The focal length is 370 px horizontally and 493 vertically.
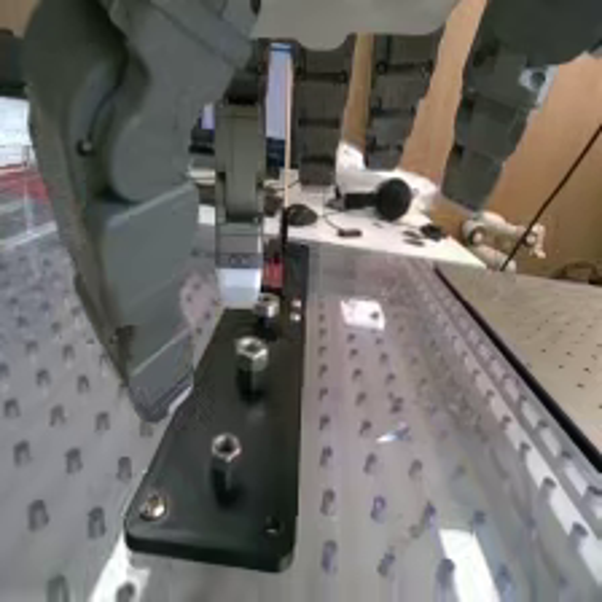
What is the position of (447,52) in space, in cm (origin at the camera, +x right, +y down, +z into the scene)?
(94.9, -124.1, 243.3)

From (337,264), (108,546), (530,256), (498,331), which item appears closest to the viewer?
(108,546)

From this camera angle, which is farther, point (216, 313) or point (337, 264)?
point (337, 264)

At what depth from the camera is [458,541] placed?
0.545 ft

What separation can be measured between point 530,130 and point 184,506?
310.7 cm

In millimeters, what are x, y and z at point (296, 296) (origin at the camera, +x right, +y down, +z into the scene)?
(-7, -2, 348)

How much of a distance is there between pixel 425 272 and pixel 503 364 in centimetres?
20.0

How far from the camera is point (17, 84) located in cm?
117.2

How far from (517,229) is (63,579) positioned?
294.3 centimetres

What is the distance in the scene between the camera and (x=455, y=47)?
7.962 ft

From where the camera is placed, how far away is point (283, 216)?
47.4 cm

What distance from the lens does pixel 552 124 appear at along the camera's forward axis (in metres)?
2.59

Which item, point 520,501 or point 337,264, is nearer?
point 520,501

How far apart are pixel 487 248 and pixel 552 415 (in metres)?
2.56

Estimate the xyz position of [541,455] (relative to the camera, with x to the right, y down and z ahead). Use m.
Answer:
(0.144, 0.072, 0.222)

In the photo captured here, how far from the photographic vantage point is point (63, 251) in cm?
39.1

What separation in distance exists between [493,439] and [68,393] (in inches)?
10.09

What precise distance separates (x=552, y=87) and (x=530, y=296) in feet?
8.93

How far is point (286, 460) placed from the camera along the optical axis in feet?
0.60

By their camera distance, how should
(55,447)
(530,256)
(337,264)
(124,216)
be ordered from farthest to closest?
(530,256), (337,264), (55,447), (124,216)

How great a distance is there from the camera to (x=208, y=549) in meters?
0.14

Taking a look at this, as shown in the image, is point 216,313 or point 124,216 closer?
point 124,216

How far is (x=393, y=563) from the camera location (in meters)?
0.15
